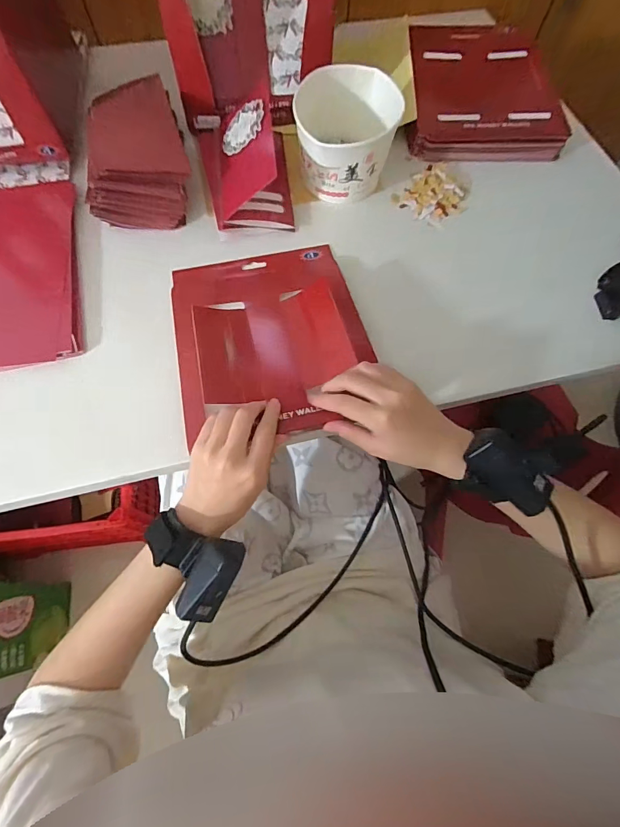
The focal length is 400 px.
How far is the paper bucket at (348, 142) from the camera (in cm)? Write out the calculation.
Opposite edges: (347, 63), (347, 204)
Real size ~ 17.6 cm
Size in the image = 204 - 63 = 141 px
Distance = focal length * real size / size in the image = 400 * 17.6 / 141 = 49.9 cm
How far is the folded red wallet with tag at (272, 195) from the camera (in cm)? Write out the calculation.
Opposite edges: (272, 126), (271, 230)
Real size ~ 13.0 cm
Size in the image = sqrt((272 - 271)**2 + (230 - 126)**2) = 104 px
Distance = focal length * real size / size in the image = 400 * 13.0 / 104 = 50.0 cm
